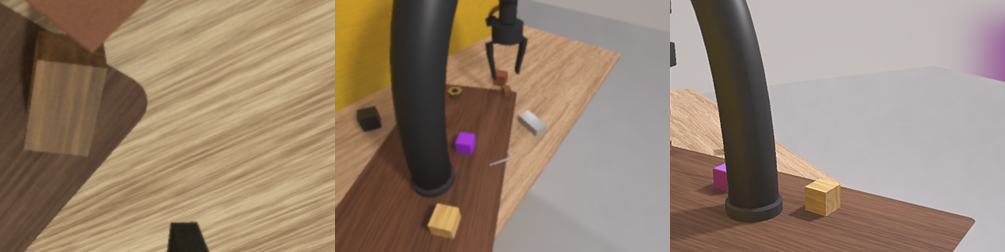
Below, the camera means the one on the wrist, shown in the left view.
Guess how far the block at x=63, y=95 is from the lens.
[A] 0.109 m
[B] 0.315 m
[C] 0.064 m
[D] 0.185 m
D
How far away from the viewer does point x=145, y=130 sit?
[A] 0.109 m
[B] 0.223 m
B
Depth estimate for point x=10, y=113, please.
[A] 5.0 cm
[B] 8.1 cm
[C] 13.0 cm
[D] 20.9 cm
D
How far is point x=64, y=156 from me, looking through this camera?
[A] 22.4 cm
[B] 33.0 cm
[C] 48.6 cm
A
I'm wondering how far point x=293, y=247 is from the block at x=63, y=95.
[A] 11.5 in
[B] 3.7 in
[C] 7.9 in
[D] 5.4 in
D
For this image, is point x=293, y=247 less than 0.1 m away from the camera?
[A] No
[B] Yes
A
